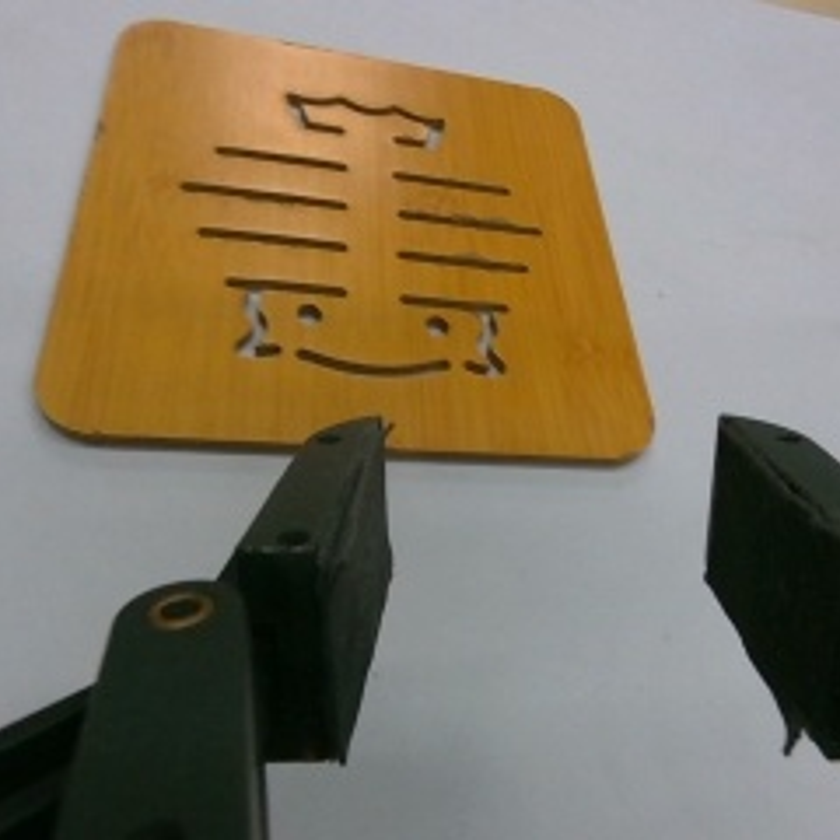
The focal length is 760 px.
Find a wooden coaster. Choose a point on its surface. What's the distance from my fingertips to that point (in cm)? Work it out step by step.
Where the fingertips would meet: at (552, 471), depth ≈ 11.4 cm
Wooden coaster: at (337, 267), depth ≈ 19.1 cm
Forward = object depth − fingertip depth = 19.1 − 11.4 = 7.7 cm
Right of the fingertips ≈ -4.7 cm
Down from the fingertips ≈ -4.6 cm
Distance = √(forward² + right² + down²) = √(7.7² + (-4.7)² + (-4.6)²) = 10.1 cm
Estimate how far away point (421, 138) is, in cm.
22.6
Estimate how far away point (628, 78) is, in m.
0.280
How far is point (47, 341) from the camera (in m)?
0.161
